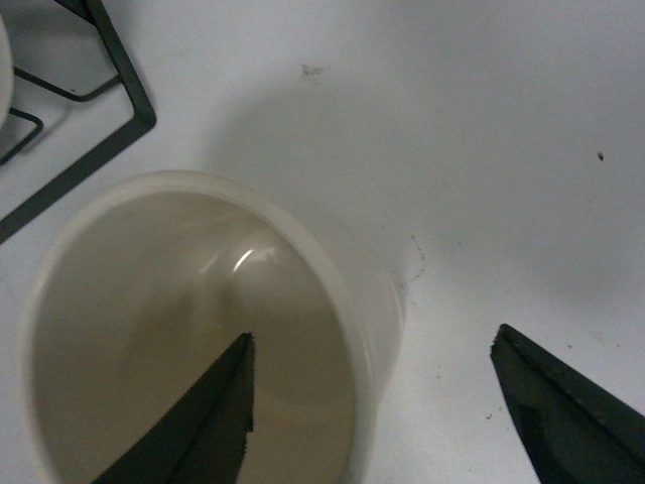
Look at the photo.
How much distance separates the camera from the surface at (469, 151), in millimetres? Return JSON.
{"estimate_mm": 152}
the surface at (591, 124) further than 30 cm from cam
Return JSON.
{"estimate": false}
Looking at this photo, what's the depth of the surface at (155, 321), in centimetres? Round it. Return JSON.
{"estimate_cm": 15}
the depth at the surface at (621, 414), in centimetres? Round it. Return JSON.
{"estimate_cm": 7}
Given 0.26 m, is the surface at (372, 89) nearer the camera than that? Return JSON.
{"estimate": true}
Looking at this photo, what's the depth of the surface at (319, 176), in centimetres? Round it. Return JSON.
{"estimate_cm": 17}
